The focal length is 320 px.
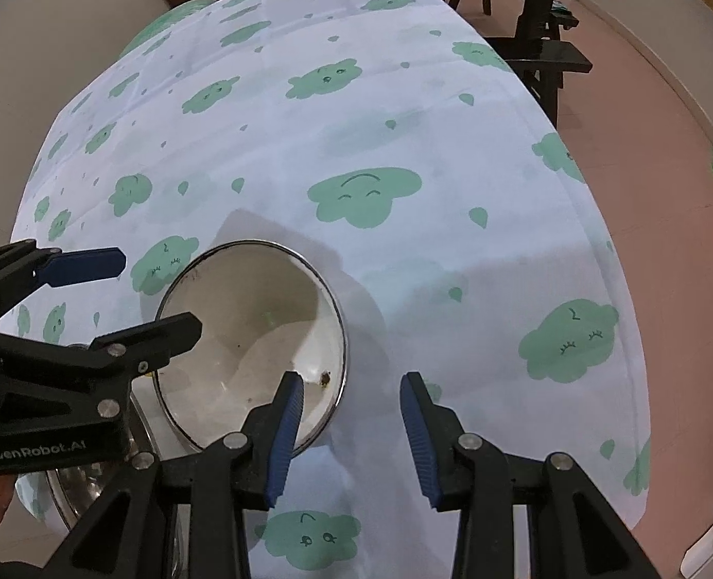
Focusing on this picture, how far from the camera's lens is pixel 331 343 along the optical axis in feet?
0.569

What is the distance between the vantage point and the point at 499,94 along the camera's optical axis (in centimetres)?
19.5

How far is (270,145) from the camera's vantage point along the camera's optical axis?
0.218 meters

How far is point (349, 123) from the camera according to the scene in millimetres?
209

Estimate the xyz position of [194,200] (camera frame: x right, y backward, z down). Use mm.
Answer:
(-127, -219, -71)

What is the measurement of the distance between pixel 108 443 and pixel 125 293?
192 millimetres

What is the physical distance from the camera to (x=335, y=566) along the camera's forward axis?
137 millimetres

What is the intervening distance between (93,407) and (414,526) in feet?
0.541

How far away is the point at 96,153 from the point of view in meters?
0.281

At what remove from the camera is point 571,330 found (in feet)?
0.493

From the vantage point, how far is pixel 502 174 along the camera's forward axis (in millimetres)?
180

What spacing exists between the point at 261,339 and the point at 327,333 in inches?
1.63

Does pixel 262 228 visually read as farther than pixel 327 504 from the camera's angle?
Yes

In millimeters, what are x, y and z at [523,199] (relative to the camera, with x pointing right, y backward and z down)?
(105, -174, -57)

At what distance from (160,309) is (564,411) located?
0.750 feet

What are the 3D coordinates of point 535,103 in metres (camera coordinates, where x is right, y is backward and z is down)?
(0.142, -0.189, -0.148)

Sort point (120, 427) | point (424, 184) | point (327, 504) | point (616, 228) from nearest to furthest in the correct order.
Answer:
point (120, 427) → point (327, 504) → point (424, 184) → point (616, 228)

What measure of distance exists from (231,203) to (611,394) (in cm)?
28.3

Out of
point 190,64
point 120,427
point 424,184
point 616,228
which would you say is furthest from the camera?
point 616,228

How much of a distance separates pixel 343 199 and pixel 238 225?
2.94 inches

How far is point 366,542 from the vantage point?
0.458 ft

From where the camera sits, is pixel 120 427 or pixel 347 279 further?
pixel 347 279

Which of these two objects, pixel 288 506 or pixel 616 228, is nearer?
pixel 288 506
